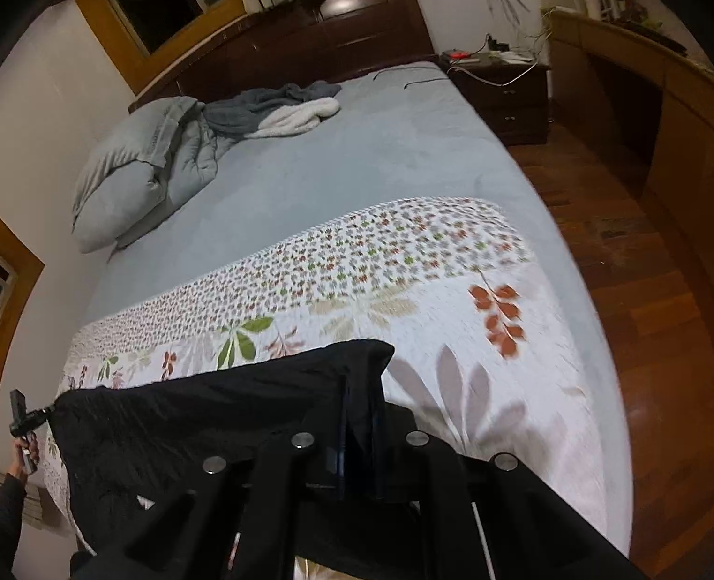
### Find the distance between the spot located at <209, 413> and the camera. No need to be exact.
227 millimeters

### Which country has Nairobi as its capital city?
Nairobi is the capital city of Kenya.

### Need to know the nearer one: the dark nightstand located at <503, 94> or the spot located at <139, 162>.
the spot located at <139, 162>

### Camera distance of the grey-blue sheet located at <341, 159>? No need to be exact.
639 millimeters

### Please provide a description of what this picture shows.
The picture shows a bedroom in which a gripper and a second handheld device at the left edge are positioned over black fabric on a bed with pale bedding and a leaf-patterned cover.

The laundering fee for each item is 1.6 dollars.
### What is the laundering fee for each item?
1.6 dollars

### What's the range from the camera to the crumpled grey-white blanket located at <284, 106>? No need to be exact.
905 millimeters

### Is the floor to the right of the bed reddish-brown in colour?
Yes, the floor to the right of the bed is reddish-brown.

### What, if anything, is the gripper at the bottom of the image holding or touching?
The gripper appears to be grasping a piece of black fabric.

